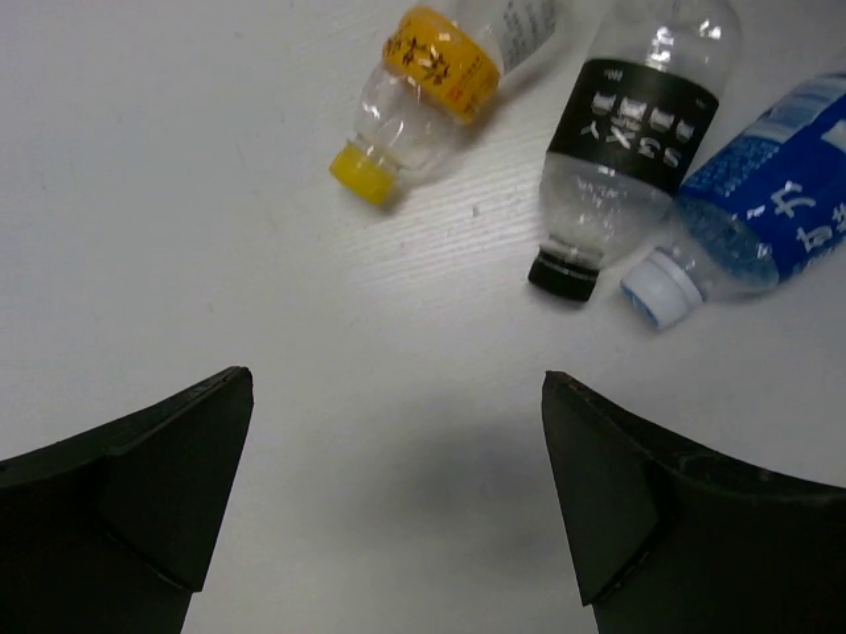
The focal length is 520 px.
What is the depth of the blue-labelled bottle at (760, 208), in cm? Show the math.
Real span ≈ 5.9 cm
Edge pixels: (715, 156), (810, 265)
Apparent span = sqrt((810 - 715)^2 + (265 - 156)^2) = 145 px
Distance = focal length * real span / apparent span = 520 * 5.9 / 145 = 21.2 cm
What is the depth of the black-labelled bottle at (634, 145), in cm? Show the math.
Real span ≈ 5.8 cm
Edge pixels: (563, 115), (687, 168)
Apparent span = sqrt((687 - 563)^2 + (168 - 115)^2) = 135 px
Distance = focal length * real span / apparent span = 520 * 5.8 / 135 = 22.3 cm
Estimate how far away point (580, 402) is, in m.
0.116
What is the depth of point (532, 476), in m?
0.279
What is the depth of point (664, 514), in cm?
7.6
